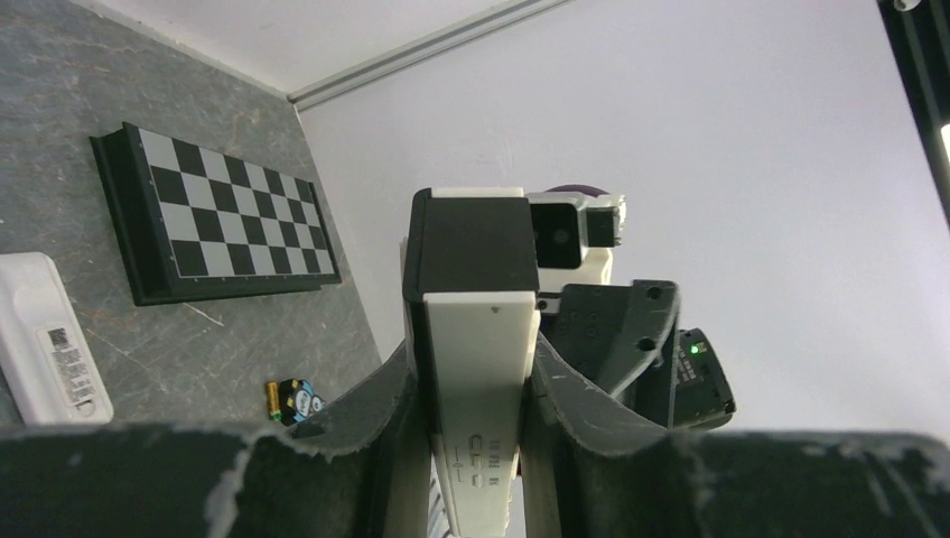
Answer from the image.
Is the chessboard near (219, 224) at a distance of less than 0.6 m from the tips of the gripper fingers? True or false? true
